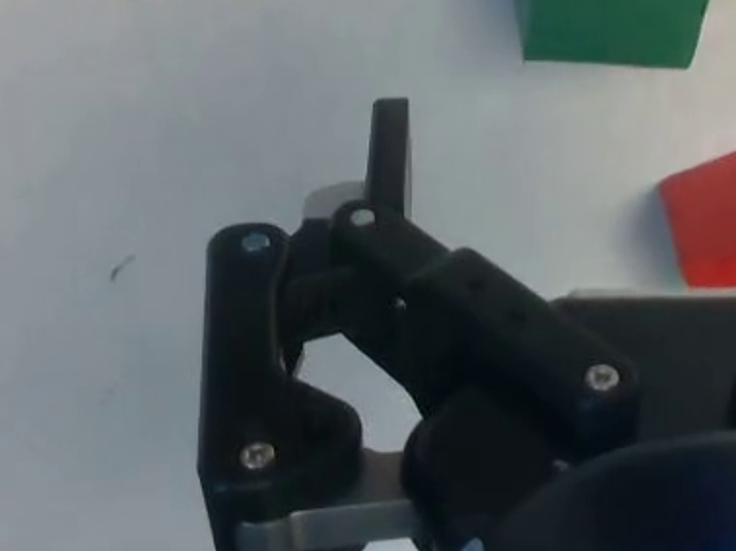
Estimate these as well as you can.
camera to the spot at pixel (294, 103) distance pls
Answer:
40.1 cm.
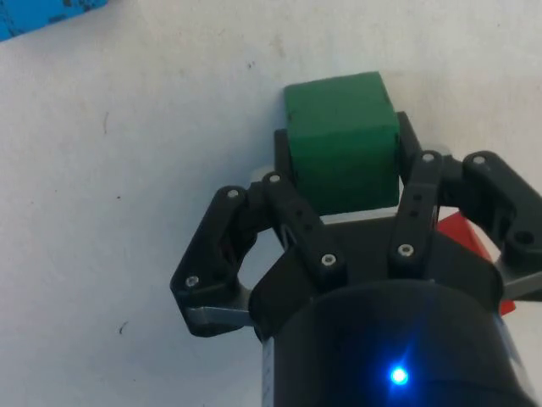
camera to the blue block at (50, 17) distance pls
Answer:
18.6 cm.
